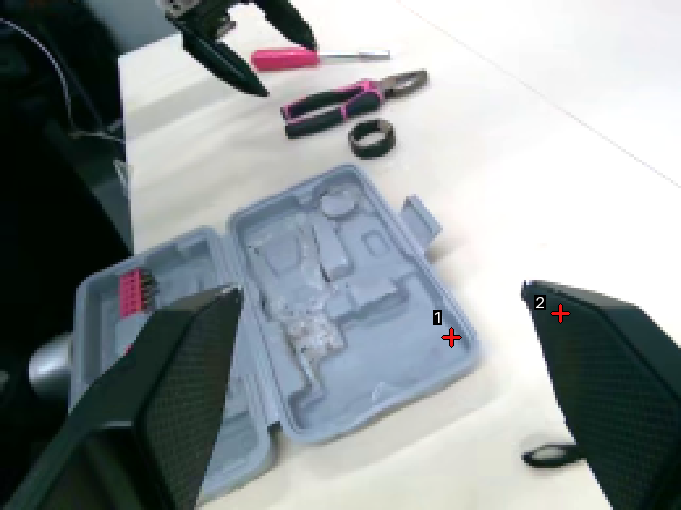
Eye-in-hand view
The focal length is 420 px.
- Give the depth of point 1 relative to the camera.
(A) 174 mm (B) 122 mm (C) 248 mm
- C
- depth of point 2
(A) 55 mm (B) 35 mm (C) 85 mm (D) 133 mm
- C
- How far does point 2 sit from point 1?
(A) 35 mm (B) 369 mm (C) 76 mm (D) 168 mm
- D
